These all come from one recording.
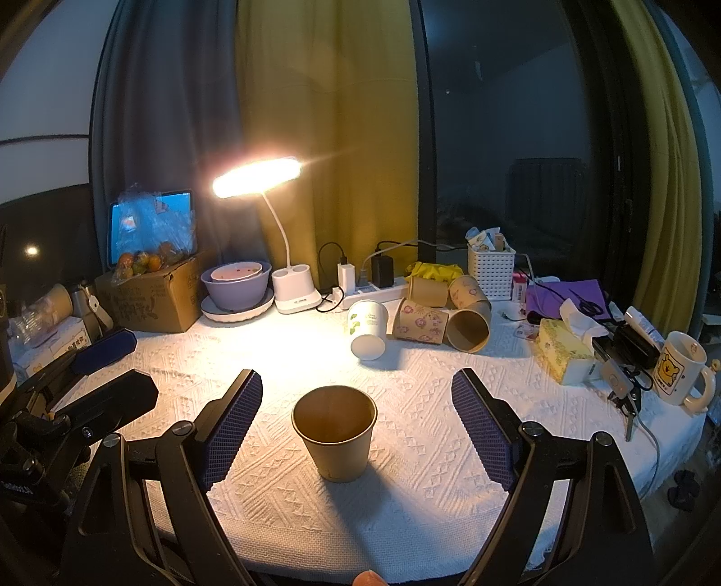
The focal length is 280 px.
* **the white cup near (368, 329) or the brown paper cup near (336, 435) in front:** The brown paper cup
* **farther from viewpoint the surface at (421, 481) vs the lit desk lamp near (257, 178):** The lit desk lamp near (257, 178)
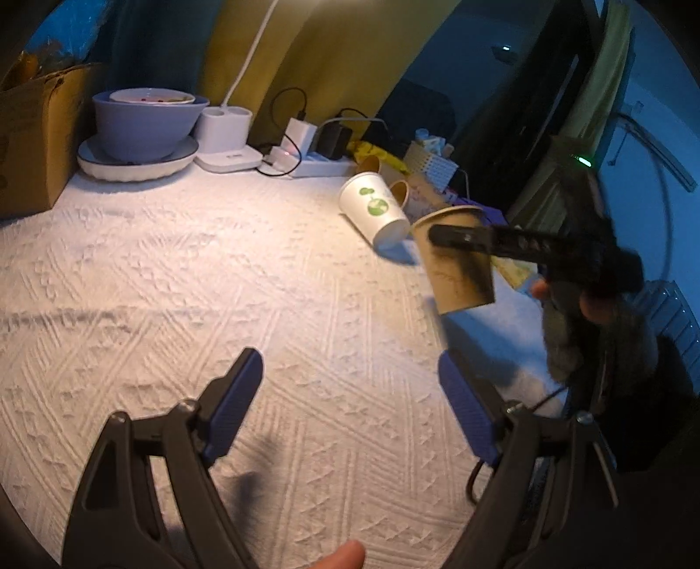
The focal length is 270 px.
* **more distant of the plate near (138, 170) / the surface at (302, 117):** The surface at (302, 117)
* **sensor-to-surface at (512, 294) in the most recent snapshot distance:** 0.419 m
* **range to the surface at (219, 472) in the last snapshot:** 0.092 m
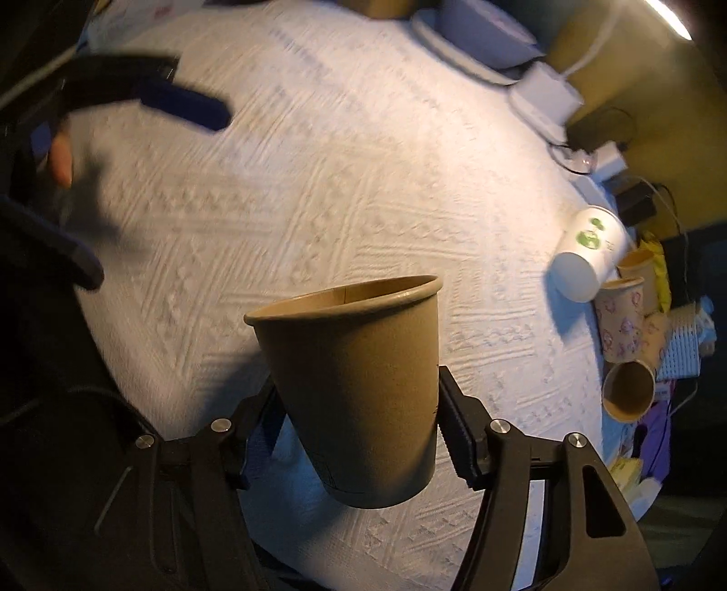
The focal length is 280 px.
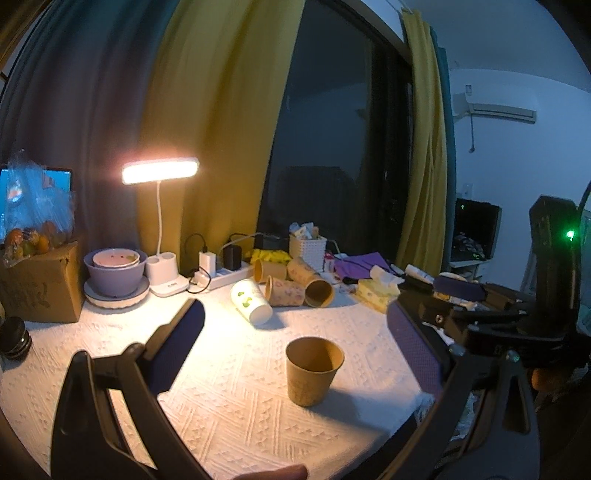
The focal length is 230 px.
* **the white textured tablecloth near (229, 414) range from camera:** 0.209 m
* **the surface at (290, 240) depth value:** 0.771 m
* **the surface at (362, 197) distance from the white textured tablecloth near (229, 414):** 1.331 m
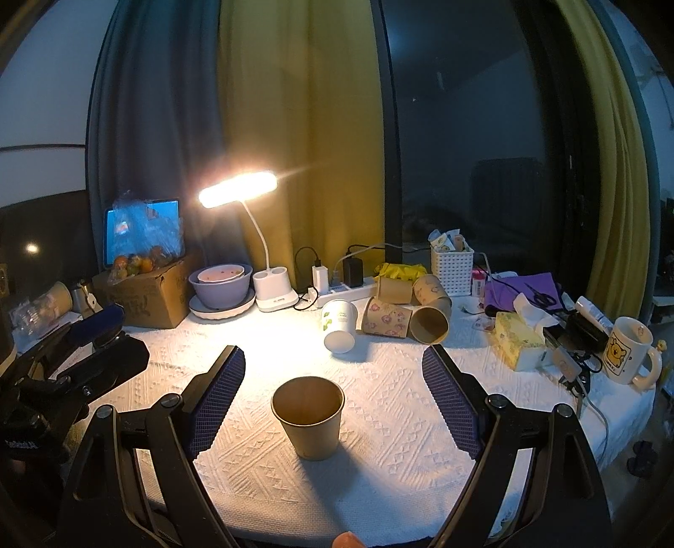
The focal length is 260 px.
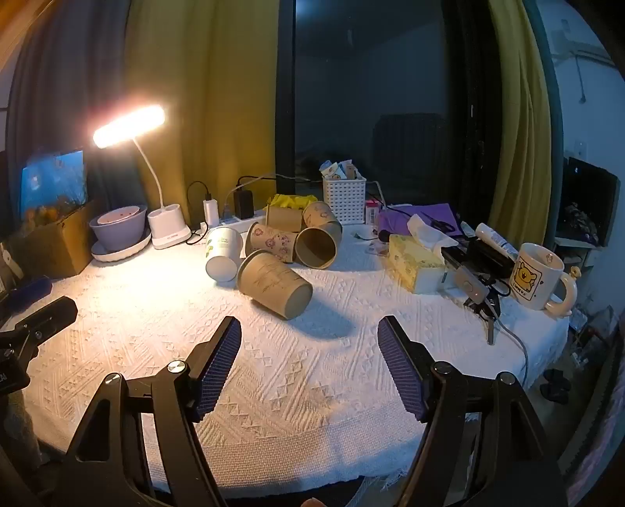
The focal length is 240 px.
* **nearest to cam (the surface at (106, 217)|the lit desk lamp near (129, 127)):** The lit desk lamp near (129, 127)
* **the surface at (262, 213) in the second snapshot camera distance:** 0.276 m
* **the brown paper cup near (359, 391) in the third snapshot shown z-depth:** 0.075 m
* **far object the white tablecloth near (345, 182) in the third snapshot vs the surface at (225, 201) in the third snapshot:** The white tablecloth near (345, 182) in the third snapshot
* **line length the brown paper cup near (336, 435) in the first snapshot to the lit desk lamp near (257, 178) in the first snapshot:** 0.409 m
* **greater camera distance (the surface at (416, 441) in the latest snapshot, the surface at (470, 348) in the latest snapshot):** The surface at (470, 348) in the latest snapshot
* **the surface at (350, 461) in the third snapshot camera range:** 0.083 m
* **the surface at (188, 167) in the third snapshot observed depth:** 0.142 m
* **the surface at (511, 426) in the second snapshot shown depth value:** 0.064 m
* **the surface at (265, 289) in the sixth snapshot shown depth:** 0.291 m
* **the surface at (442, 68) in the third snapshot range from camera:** 0.238 m
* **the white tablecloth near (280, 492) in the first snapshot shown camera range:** 0.214 m
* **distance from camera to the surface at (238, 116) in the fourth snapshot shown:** 0.528 m
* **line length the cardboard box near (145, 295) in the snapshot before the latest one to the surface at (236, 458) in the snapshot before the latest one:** 0.424 m
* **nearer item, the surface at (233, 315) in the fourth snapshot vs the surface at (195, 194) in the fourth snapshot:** The surface at (233, 315) in the fourth snapshot
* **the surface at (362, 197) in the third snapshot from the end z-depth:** 1.349 m
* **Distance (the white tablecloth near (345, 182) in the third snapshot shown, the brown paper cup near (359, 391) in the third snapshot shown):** 0.141 m
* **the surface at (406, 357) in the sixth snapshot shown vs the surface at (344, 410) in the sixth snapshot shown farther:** The surface at (344, 410) in the sixth snapshot shown
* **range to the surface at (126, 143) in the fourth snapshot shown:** 0.371 m
